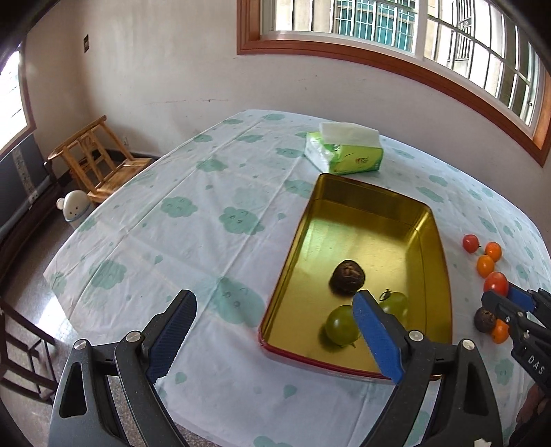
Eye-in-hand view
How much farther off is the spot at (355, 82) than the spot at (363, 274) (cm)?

41.1 cm

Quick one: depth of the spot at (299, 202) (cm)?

31.1 cm

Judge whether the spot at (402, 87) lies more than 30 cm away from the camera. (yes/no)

yes

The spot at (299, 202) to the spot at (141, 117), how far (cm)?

160.4 cm

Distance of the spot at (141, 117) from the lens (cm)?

120.0 cm

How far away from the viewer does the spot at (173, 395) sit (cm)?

13.5 cm

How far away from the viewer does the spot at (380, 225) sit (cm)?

28.3 cm

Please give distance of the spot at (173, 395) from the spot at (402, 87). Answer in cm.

98.8 cm

